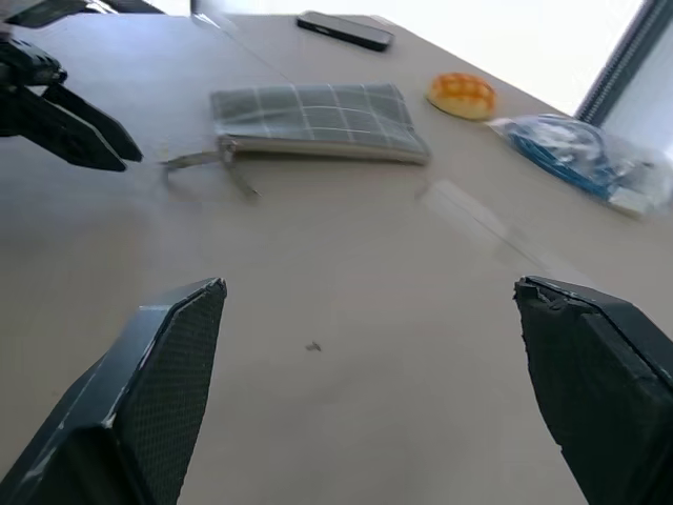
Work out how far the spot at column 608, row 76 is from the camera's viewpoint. ~27.8 inches
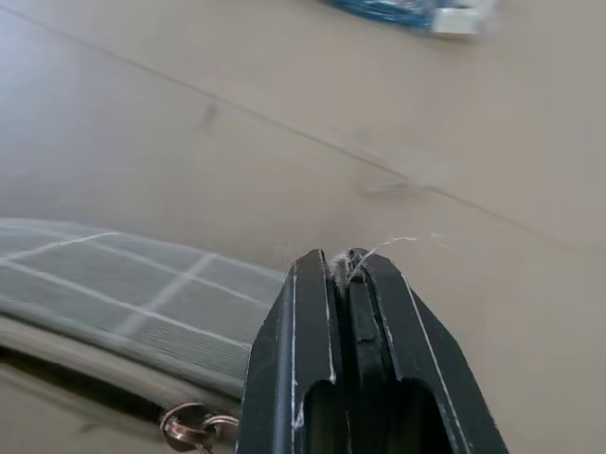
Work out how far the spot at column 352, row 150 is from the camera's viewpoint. ~10.4 inches
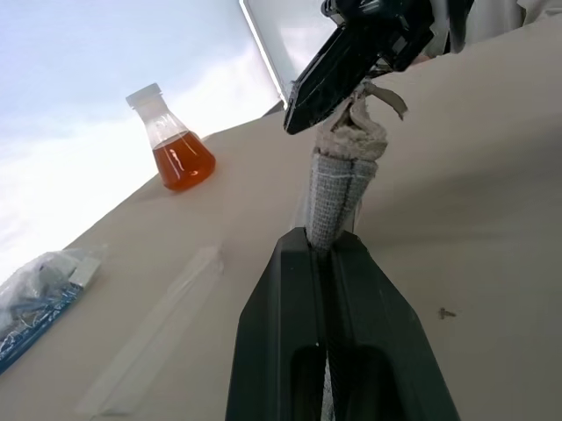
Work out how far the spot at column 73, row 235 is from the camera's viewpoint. ~28.9 inches
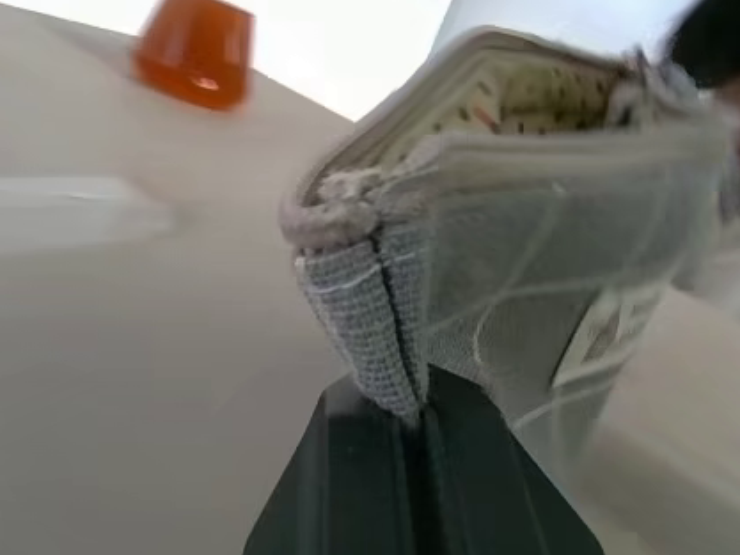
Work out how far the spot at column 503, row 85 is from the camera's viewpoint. ~4.9 inches
